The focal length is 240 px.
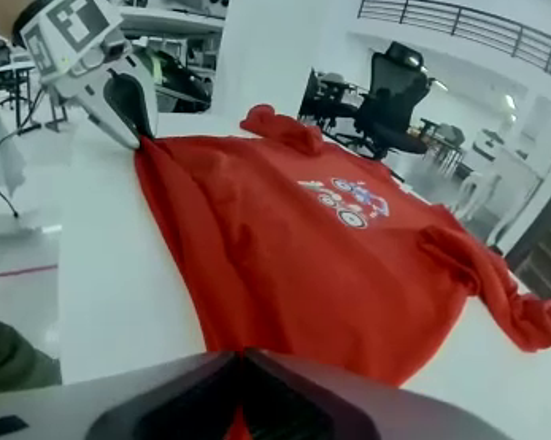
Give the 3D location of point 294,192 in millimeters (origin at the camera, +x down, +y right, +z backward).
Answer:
(-34, 24, -302)

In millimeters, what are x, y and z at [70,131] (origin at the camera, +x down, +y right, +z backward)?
(-958, -2070, -1878)

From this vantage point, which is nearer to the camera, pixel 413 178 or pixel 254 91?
pixel 254 91

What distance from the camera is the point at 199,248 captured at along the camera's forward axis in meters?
0.179

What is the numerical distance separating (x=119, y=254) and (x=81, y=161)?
0.629 ft

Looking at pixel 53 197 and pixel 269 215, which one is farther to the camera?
pixel 53 197

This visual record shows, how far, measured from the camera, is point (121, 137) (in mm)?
247

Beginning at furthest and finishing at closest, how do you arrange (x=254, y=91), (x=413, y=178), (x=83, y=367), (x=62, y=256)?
(x=413, y=178)
(x=254, y=91)
(x=62, y=256)
(x=83, y=367)

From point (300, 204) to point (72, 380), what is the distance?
265mm

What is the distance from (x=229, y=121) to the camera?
54.9 centimetres

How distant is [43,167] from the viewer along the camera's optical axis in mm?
1337

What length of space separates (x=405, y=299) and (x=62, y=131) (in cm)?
297.7

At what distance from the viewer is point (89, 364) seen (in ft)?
0.309

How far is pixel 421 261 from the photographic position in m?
0.267

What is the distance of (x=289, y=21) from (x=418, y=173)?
286.7 cm

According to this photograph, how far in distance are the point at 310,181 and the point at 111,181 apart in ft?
0.873

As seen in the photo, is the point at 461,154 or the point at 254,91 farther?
the point at 461,154

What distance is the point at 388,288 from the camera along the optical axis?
0.204 meters

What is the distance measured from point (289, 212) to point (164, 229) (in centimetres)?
13.5

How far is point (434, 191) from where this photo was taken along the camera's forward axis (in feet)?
8.266

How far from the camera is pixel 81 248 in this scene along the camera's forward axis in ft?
0.499

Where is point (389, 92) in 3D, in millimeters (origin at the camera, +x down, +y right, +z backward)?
(-1079, 993, -1874)

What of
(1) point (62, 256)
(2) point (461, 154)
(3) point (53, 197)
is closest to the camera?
(1) point (62, 256)
